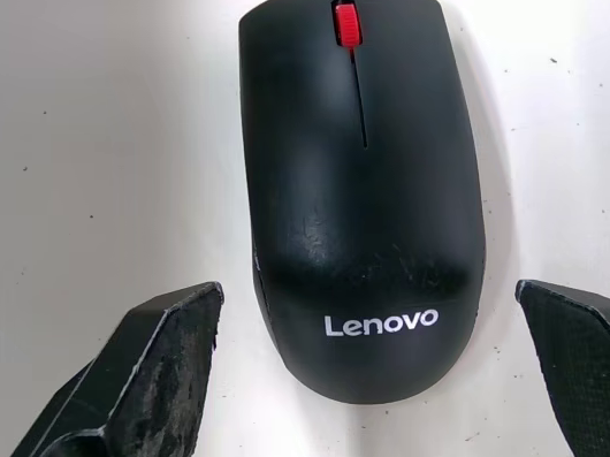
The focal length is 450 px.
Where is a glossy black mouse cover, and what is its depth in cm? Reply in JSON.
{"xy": [364, 189], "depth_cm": 10.4}
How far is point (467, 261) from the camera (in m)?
0.105
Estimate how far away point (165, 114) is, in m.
0.128
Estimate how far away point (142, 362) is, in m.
0.063
